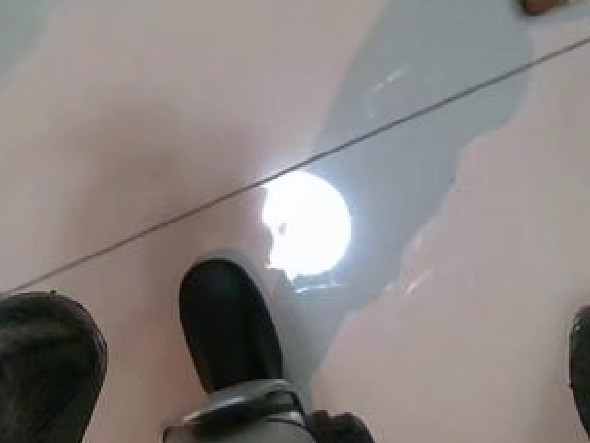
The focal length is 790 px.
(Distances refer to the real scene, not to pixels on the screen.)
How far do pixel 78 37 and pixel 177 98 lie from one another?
96mm

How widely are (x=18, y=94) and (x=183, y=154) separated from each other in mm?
147

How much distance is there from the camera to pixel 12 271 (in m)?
0.661

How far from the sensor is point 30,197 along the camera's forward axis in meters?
0.657

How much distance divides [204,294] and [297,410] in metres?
0.334

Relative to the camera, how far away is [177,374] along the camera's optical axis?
0.670 meters

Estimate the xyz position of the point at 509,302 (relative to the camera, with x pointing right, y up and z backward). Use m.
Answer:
(0.186, -0.071, -0.677)

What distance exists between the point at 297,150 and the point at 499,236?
7.38 inches

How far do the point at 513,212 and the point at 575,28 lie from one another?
0.529ft

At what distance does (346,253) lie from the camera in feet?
2.203

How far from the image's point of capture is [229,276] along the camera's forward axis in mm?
646

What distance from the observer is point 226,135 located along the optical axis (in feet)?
2.167

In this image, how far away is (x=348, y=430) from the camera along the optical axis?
0.295 metres

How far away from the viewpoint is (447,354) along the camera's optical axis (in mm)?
678

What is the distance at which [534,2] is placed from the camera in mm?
645

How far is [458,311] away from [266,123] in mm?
231

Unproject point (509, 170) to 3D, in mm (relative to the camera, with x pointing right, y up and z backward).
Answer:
(183, 42, -671)

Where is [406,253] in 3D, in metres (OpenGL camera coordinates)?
(0.097, -0.029, -0.673)
